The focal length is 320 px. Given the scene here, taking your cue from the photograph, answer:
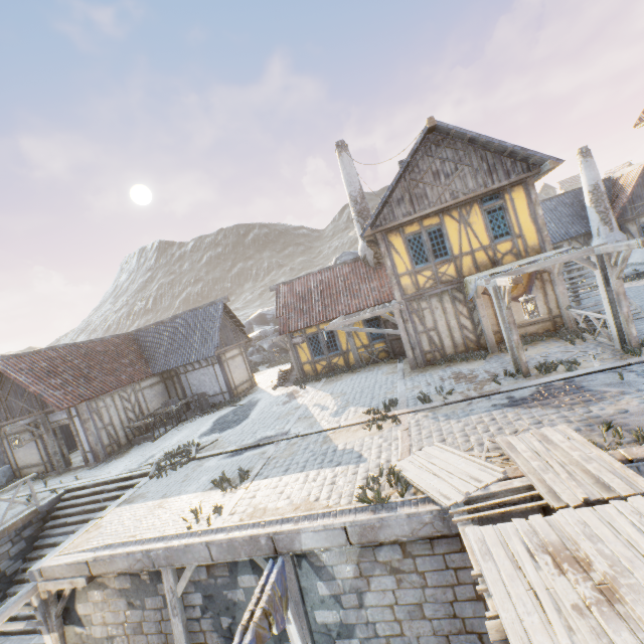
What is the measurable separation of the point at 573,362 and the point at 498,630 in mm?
8067

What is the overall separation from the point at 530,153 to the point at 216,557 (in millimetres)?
14552

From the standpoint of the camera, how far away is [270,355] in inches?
1210

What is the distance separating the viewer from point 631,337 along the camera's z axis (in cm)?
858

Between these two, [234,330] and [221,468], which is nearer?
[221,468]

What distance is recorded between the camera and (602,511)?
405cm

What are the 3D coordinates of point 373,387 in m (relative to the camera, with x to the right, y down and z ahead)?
(2.08, 2.64, 12.91)

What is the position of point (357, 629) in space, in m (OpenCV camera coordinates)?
(0.64, 5.48, 5.74)

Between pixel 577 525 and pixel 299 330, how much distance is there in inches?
577

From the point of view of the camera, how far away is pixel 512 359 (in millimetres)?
9805

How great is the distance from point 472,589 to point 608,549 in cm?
265

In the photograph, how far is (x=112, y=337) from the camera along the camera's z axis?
66.8ft

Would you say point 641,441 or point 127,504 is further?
point 127,504

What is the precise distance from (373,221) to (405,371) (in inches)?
250

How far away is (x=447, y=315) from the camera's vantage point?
42.9ft

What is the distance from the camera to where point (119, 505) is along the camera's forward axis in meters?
9.59

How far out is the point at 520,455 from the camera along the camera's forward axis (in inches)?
219

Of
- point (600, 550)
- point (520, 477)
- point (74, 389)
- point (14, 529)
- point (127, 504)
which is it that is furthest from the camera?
point (74, 389)

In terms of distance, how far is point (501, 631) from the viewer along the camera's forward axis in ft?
10.4

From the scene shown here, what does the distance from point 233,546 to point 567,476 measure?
231 inches

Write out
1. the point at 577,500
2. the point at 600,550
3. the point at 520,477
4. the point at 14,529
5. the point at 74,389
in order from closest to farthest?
the point at 600,550, the point at 577,500, the point at 520,477, the point at 14,529, the point at 74,389

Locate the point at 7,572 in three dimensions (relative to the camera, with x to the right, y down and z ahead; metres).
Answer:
(-10.22, 8.13, 10.47)
